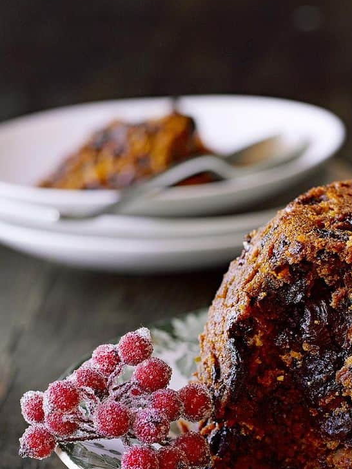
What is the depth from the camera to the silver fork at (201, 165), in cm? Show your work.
Edge pixels: (58, 213), (308, 144)
Physical size across the view ≈ 9.9 cm
Apparent size = √((308 - 58)² + (213 - 144)²) = 259 px
Focal length ≈ 2350 px
Distance from the camera = focal length · physical size / apparent size = 2350 · 9.9 / 259 = 89.8 cm
